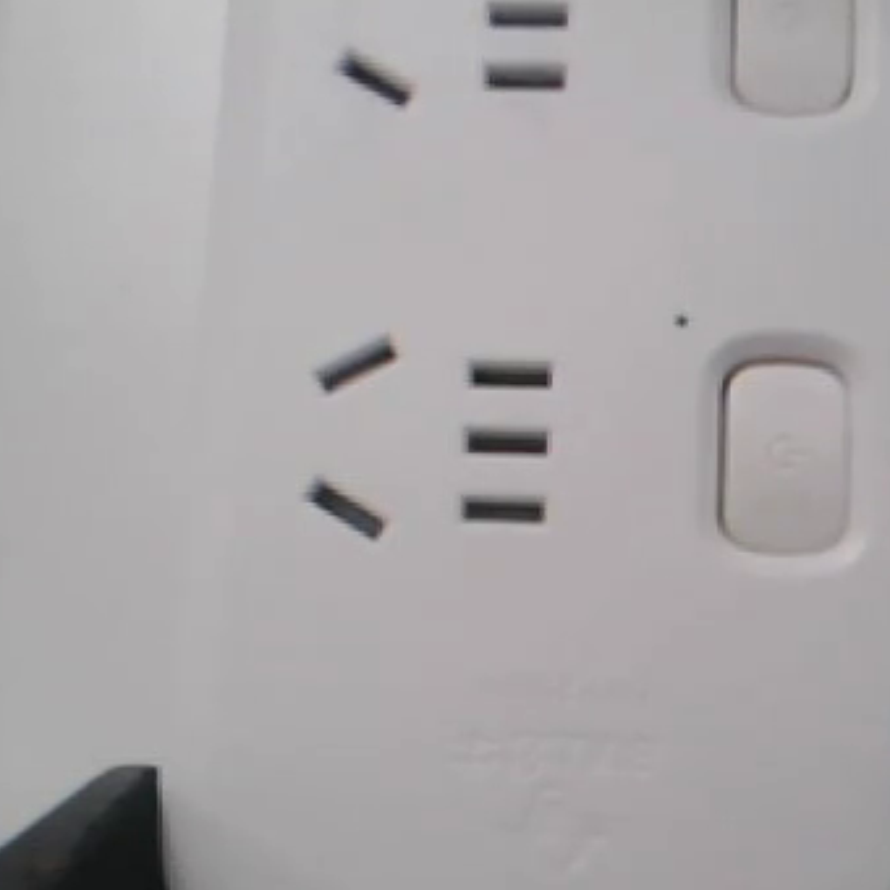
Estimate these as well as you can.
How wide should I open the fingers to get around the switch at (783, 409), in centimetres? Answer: 1.1 cm
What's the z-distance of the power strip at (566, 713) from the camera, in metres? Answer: 0.109 m
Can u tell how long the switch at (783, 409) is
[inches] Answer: 0.7 in
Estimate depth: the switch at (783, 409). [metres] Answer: 0.114 m
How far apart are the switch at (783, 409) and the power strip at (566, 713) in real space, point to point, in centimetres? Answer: 3.3 cm
